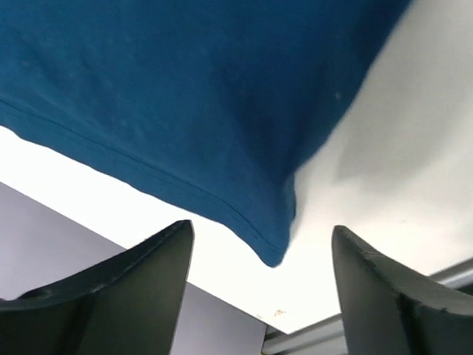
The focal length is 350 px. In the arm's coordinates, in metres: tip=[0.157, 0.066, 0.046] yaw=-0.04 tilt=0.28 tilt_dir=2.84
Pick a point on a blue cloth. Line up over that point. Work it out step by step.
Blue cloth: pixel (194, 86)
Spot straight below the gripper: (283, 175)
Error right in the image ≈ -0.040 m
Error up in the image ≈ 0.043 m
Image right, in the arm's axes = (cos(yaw), sin(yaw)) = (cos(-0.04), sin(-0.04)) = (0.999, -0.040)
Image up, in the arm's axes = (-sin(yaw), cos(yaw)) = (0.040, 0.999)
Move = error right × image right + error up × image up = -0.040 × (0.999, -0.040) + 0.043 × (0.040, 0.999) = (-0.038, 0.045) m
New position = tip + move = (0.157, 0.066) + (-0.038, 0.045) = (0.119, 0.111) m
Distance to move = √((-0.038)² + 0.045²) = 0.059 m
Lined up before moving (within 0.02 m)? 0.059 ≥ 0.02, so no
